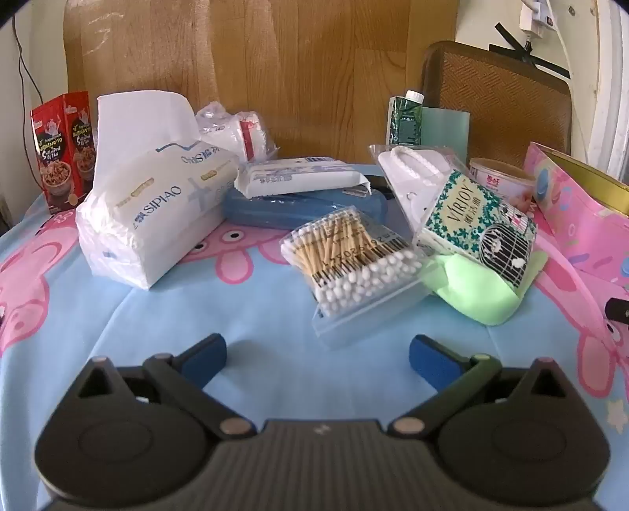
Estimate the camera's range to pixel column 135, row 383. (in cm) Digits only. 7.6
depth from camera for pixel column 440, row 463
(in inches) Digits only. 1.8
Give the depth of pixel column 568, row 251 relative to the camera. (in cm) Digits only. 21.1
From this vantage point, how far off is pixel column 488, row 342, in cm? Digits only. 14.4
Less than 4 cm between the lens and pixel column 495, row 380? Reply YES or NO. NO
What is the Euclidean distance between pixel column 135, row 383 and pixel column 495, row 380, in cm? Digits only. 11.8
